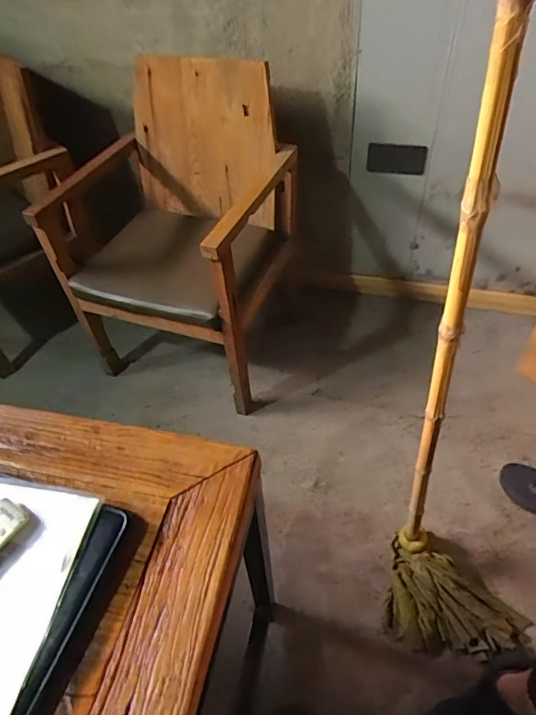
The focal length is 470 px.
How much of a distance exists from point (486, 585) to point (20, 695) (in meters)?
1.063

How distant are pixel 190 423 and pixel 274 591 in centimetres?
57.3

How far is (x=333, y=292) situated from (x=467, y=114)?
835mm

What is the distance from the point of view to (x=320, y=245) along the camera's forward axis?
1.828 meters

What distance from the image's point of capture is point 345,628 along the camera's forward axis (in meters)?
1.106

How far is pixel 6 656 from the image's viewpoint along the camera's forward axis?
453mm

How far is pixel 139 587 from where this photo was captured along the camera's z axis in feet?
1.636

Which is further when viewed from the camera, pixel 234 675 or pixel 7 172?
pixel 7 172

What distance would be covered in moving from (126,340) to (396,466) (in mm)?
1040

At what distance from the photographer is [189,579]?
504mm

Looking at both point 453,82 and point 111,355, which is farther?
point 111,355

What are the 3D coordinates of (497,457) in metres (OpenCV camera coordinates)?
(0.675, 0.294, 1.386)

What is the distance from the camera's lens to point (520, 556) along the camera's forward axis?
1.175m

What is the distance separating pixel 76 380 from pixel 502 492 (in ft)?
4.983

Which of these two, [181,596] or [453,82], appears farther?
[453,82]

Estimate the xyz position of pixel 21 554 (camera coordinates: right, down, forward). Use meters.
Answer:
(-0.267, 0.213, 0.509)

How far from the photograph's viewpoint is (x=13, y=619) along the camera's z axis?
1.554ft

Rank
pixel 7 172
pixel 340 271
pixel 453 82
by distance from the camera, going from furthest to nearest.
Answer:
pixel 340 271
pixel 7 172
pixel 453 82

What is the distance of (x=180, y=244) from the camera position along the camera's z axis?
1563 mm

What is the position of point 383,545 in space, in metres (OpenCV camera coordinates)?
(0.300, 0.491, 1.227)

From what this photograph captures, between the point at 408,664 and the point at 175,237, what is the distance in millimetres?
1356

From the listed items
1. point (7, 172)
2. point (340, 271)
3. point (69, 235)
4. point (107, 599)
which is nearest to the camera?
point (107, 599)

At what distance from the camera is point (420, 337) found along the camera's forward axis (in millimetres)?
1759
